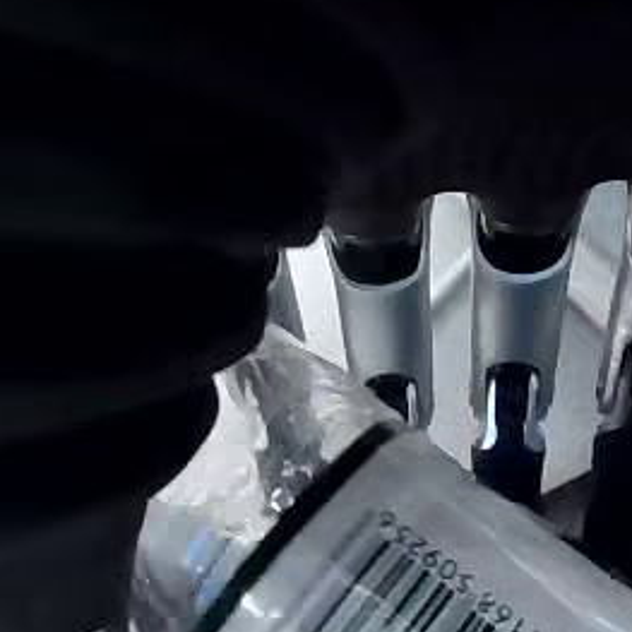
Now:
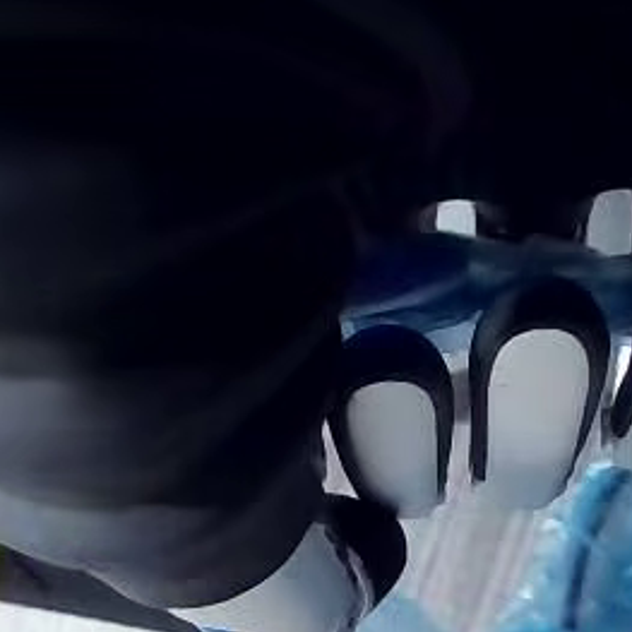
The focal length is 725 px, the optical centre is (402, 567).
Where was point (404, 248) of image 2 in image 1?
moved
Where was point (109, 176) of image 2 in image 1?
on the gripper
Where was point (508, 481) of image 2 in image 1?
moved
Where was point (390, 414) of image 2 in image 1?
moved
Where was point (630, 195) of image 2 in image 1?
on the gripper
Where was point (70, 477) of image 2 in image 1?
on the gripper
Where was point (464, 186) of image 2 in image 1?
on the gripper
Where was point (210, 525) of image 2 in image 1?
on the gripper
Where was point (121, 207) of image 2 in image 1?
on the gripper
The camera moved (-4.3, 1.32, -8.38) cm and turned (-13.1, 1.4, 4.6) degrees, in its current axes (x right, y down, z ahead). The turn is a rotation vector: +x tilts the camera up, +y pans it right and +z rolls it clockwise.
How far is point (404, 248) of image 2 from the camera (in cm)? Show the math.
In image 1: it moved, so can't triangulate
Depth by eye ≈ 8.3 cm
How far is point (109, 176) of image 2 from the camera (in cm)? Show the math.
In image 1: it moves with the camera, so can't triangulate
Depth by eye ≈ 4.2 cm
